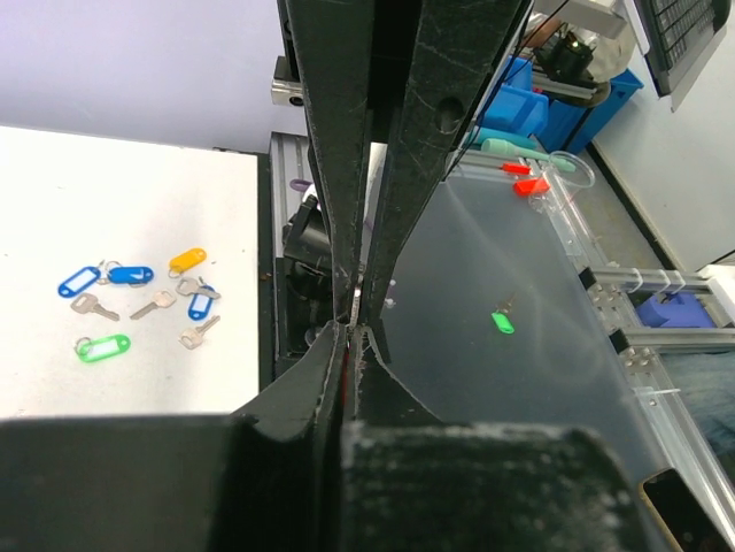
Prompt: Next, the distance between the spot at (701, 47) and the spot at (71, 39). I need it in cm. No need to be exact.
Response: 82

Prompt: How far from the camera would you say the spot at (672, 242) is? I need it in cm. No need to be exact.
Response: 222

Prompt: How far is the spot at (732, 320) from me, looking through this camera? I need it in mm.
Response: 768

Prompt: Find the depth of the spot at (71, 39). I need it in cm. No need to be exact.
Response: 58

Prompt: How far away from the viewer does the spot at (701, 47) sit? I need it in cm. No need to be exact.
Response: 59

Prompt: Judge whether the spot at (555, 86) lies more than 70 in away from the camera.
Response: No

